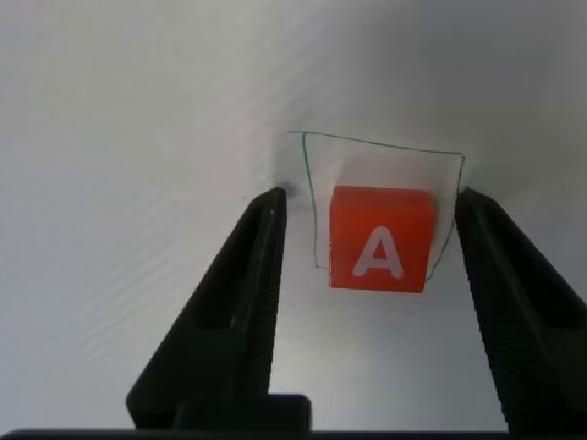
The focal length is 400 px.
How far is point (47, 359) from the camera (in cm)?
17.2
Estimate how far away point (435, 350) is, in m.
0.15
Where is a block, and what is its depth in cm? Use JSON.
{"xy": [383, 218], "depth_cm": 10.9}
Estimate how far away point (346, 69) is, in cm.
10.4
